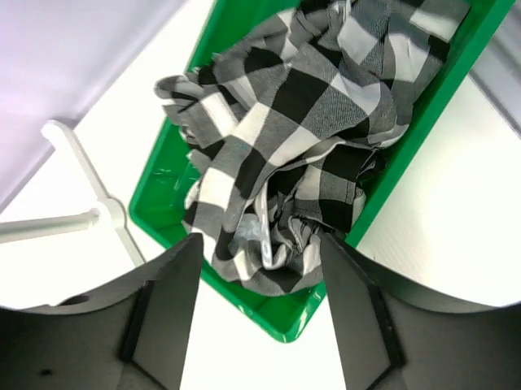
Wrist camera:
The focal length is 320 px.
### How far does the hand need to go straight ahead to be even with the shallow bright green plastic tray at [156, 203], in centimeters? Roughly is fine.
17

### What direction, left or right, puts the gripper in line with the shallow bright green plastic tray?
left

